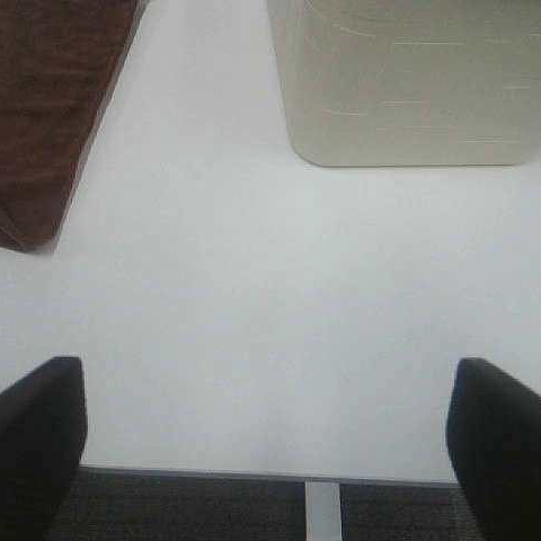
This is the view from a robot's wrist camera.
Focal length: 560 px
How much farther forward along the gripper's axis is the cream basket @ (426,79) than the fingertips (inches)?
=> Approximately 11.5 inches.
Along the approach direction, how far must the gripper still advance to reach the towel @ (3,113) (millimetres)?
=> Approximately 377 millimetres.
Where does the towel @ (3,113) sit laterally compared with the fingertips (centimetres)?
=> Left by 20.8 centimetres.
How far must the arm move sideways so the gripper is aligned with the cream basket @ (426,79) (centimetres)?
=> Right by 11.2 centimetres.
